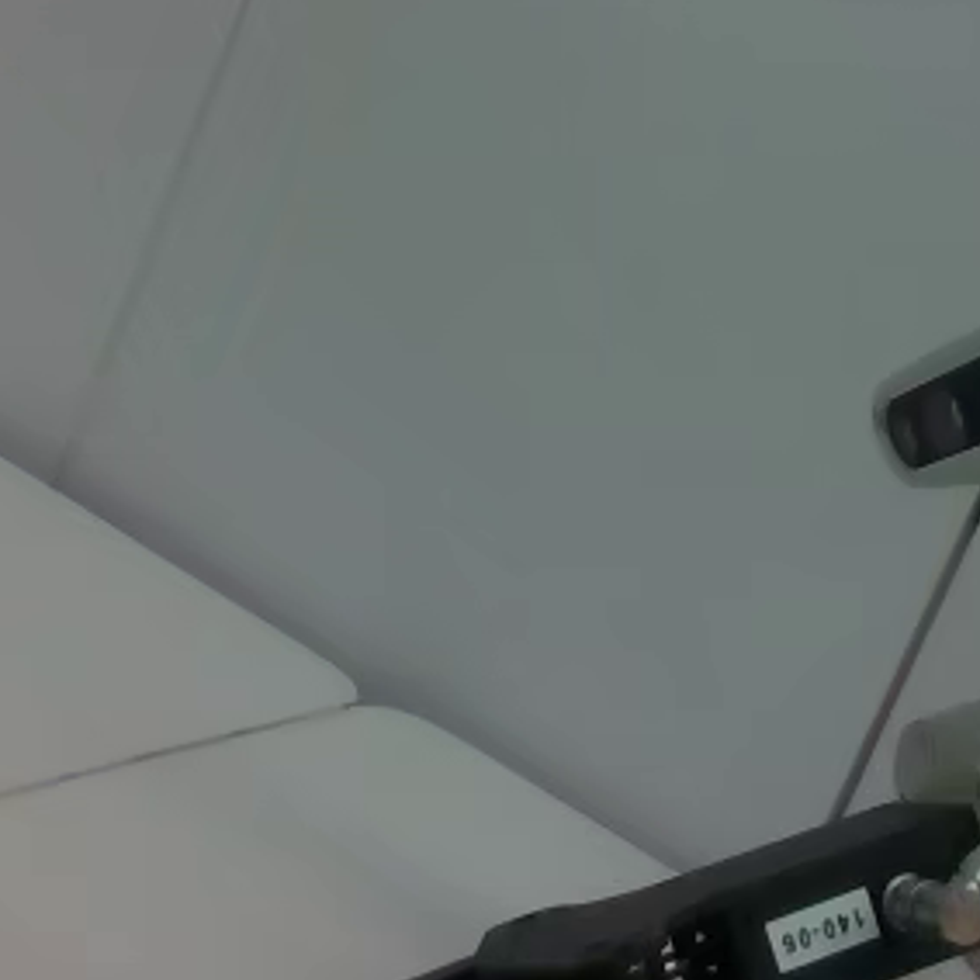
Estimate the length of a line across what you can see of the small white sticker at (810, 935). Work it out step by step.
Real size ≈ 2.2 cm
Edge pixels: (774, 949), (874, 911)
Size in the image = √((874 − 774)² + (949 − 911)²) = 107 px
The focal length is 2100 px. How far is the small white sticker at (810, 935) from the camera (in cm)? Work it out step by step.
Distance from the camera = focal length × real size ÷ size in the image = 2100 × 2.2 ÷ 107 = 43.2 cm
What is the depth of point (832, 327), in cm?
81.6
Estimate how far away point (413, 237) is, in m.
0.897
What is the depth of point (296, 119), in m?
0.924
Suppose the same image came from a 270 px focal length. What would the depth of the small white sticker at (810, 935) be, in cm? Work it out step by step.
Distance from the camera = focal length × real size ÷ size in the image = 270 × 2.2 ÷ 107 = 5.6 cm
